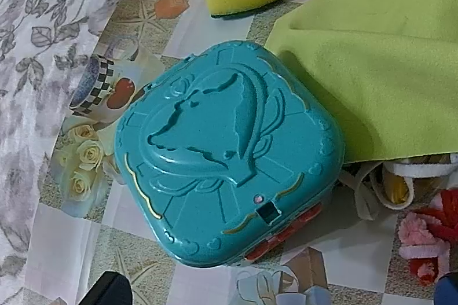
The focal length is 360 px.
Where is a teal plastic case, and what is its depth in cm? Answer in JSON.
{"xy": [226, 147], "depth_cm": 12.7}
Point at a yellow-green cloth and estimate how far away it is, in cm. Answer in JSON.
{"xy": [384, 48], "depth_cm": 12.9}
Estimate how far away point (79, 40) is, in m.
0.282
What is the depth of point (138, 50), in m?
0.253
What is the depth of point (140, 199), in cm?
12.9
